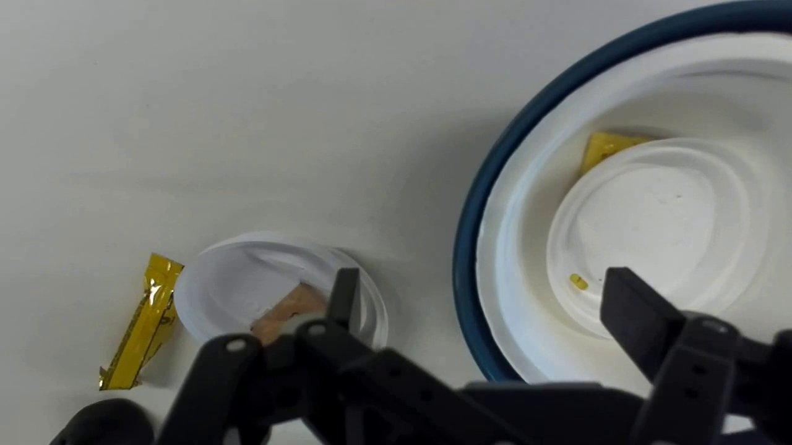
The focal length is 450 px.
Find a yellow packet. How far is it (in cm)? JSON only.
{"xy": [142, 328], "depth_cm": 27.3}
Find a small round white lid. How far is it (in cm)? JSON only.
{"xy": [650, 216], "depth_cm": 21.1}
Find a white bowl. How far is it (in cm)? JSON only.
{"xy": [511, 248], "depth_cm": 19.0}
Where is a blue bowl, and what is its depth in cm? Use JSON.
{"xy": [469, 248], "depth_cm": 17.6}
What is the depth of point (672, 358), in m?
0.095
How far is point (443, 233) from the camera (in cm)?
24.0
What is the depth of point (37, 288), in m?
0.291
